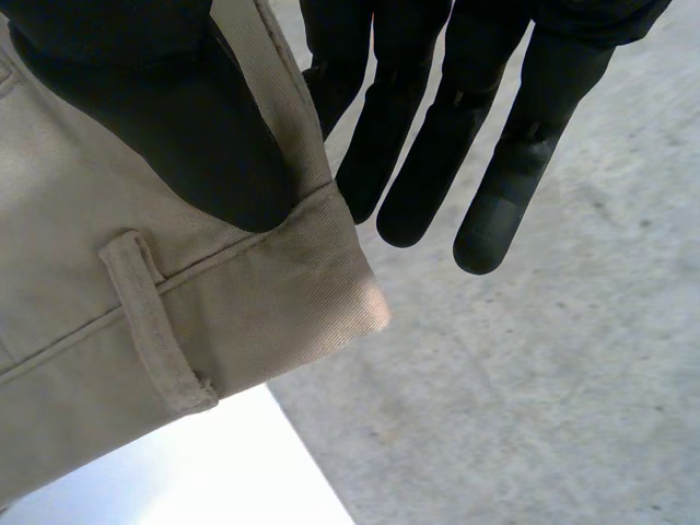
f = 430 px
Find the distance between pixel [335, 485] and the camera.
Answer: 26.8 inches.
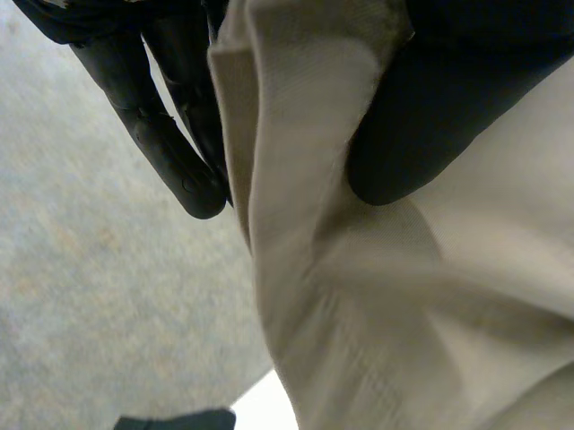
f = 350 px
Find the distance between pixel [249, 355] and the camera.
Answer: 28.0 inches.
